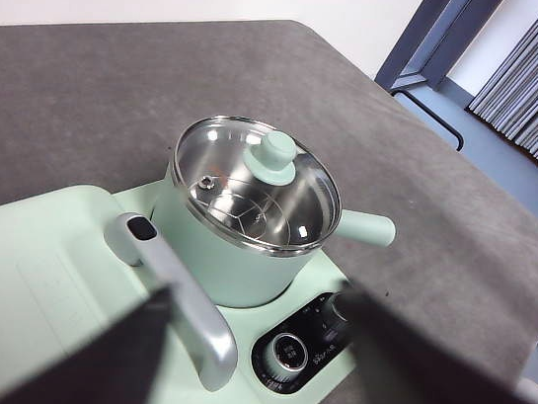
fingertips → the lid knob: 24.8 centimeters
